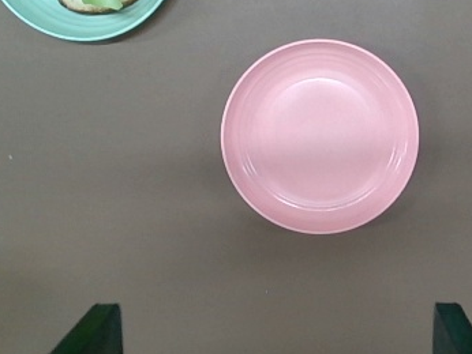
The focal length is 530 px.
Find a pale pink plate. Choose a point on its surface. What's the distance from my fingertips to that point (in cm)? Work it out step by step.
Where the fingertips would meet: at (279, 315), depth ≈ 16.4 cm
Pale pink plate: at (319, 136), depth ≈ 55.2 cm
Forward = object depth − fingertip depth = 55.2 − 16.4 = 38.8 cm
Right of the fingertips ≈ 1.8 cm
Down from the fingertips ≈ -4.1 cm
Total distance = √(forward² + right² + down²) = √(38.8² + 1.8² + (-4.1)²) = 39.1 cm
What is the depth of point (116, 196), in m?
0.565
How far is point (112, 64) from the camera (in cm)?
54.8
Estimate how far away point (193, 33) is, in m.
0.543
